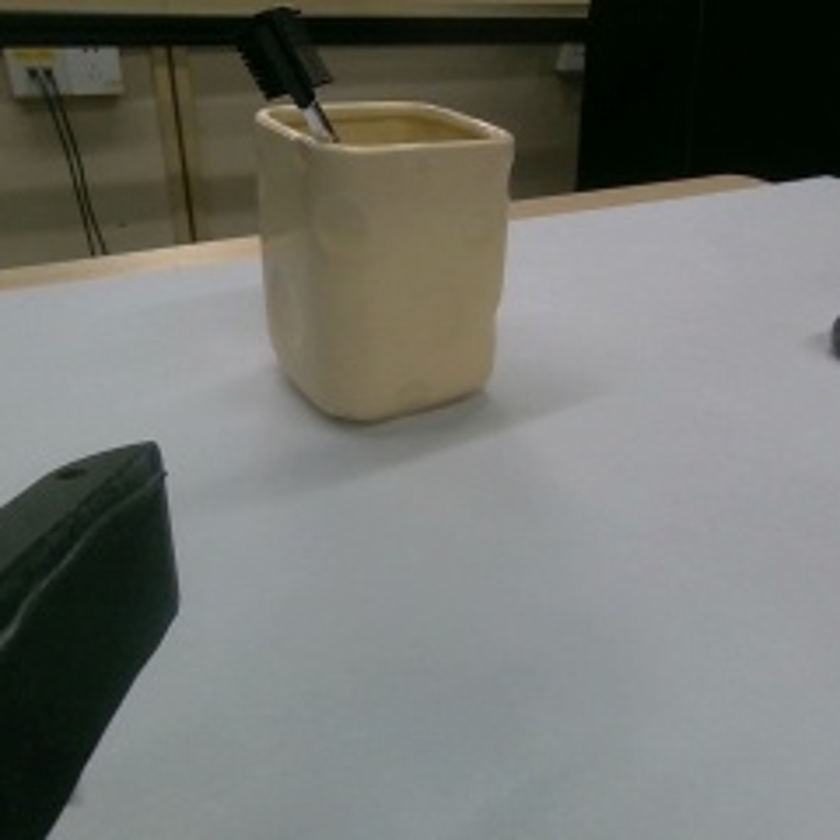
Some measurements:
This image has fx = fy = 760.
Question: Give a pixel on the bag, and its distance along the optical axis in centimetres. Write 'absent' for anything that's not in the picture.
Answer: absent

